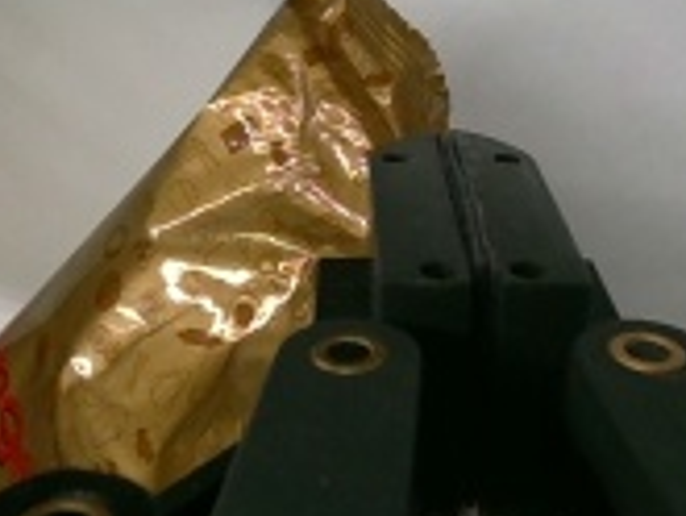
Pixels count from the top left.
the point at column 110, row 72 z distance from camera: 183 mm
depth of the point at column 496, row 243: 84 mm
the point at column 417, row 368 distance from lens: 71 mm
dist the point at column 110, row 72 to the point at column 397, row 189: 106 mm
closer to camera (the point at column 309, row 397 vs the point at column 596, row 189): the point at column 309, row 397
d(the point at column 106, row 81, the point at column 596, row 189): 100 mm
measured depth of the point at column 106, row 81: 183 mm
